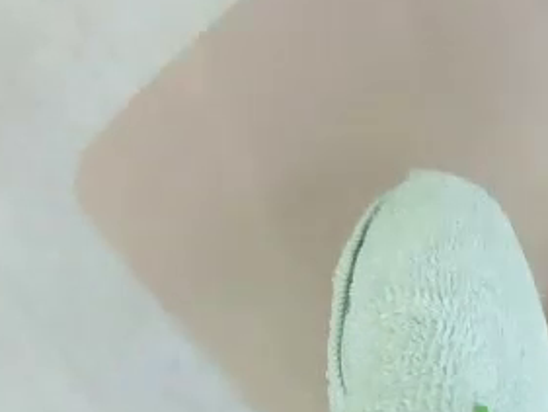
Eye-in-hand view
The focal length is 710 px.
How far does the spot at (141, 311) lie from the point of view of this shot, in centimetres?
156.5 cm.

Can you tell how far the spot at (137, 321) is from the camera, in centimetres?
157.3 cm.

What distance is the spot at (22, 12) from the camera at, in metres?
1.478 m.

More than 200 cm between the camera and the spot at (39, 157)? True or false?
False.

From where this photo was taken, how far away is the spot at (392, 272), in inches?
6.4 in.

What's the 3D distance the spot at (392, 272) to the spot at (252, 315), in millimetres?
363 mm.

